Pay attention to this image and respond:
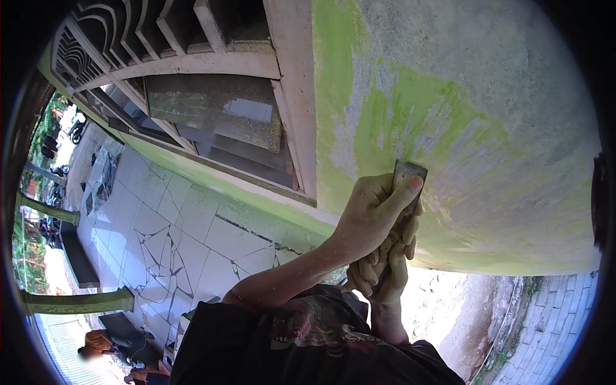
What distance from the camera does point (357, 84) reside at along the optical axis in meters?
0.126

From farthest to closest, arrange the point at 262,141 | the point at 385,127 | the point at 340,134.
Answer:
the point at 262,141
the point at 340,134
the point at 385,127

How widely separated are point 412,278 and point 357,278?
2.216m

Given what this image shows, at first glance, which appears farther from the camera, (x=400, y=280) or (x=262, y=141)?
(x=262, y=141)

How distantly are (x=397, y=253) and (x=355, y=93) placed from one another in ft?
0.568

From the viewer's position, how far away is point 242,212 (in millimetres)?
2089

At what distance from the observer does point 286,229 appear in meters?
2.017

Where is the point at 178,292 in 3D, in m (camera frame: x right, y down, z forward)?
(-1.605, 1.209, 1.814)

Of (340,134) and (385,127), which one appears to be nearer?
(385,127)

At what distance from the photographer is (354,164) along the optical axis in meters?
0.251

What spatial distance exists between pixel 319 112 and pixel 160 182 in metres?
3.050

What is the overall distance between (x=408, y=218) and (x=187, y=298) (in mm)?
2556

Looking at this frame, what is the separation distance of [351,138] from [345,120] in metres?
0.028

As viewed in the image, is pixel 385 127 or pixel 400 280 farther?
pixel 400 280

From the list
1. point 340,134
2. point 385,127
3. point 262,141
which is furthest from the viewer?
point 262,141

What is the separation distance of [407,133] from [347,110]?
57 mm

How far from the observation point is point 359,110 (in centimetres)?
15.4

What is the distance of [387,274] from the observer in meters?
0.222

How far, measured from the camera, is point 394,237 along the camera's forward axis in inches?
8.33

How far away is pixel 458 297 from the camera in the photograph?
6.192ft

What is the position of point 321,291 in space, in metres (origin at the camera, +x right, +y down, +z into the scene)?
(0.039, 0.291, 0.531)

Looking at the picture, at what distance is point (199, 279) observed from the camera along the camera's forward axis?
1.875 metres

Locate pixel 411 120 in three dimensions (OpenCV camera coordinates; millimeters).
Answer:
(82, -59, 135)
